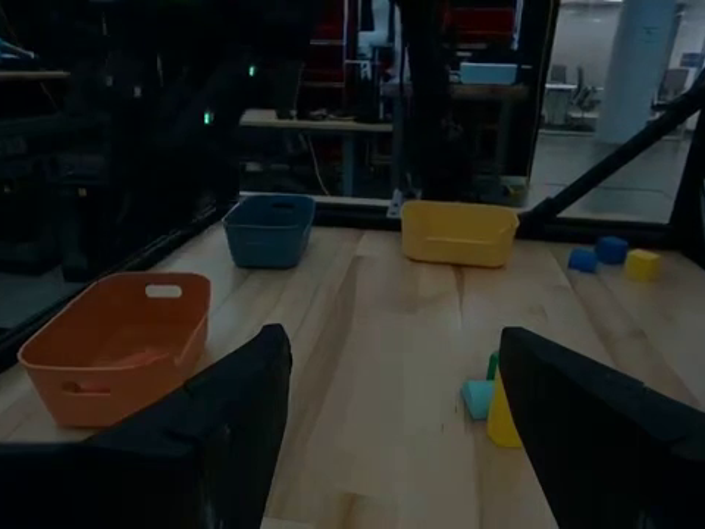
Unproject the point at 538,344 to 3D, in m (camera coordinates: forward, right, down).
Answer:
(0.094, 0.037, 0.016)

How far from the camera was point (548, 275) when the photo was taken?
598 mm

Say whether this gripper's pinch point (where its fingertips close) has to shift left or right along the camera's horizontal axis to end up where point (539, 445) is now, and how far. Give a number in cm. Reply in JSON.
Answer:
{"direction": "right", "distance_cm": 2.3}

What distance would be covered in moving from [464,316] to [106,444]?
0.47 m

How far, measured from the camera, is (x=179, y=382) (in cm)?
35.6

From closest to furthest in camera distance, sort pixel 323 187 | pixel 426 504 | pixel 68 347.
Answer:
pixel 426 504 < pixel 68 347 < pixel 323 187

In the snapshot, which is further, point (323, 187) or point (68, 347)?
point (323, 187)

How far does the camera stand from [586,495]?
0.07 metres

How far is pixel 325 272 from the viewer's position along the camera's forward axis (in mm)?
597

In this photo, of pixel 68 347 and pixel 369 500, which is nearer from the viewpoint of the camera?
pixel 369 500

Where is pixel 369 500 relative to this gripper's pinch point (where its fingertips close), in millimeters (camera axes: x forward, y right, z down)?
(175, -2, 122)

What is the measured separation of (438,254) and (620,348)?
245 millimetres

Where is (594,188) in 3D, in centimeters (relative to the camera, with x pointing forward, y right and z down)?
(68.8, 35.3, -11.1)

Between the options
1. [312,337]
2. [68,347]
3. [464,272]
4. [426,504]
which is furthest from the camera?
[464,272]

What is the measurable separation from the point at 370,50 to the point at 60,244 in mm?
1932

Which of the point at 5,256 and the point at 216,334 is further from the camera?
the point at 5,256

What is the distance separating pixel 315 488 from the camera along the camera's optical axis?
0.29 m

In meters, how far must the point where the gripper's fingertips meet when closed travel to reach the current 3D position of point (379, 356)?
0.32

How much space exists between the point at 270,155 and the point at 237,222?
2974 mm

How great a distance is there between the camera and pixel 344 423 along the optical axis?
0.34m

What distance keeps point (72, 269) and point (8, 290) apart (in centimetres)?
28.7

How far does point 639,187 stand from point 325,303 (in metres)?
3.18

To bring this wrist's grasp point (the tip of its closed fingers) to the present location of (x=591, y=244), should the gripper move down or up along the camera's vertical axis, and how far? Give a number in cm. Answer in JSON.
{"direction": "up", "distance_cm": 5.0}

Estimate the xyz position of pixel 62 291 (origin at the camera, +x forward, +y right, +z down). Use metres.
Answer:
(2.288, -1.389, 0.130)

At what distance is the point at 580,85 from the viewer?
363.0cm

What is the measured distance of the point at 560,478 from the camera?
0.269 ft

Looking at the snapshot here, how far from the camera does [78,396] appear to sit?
313 mm
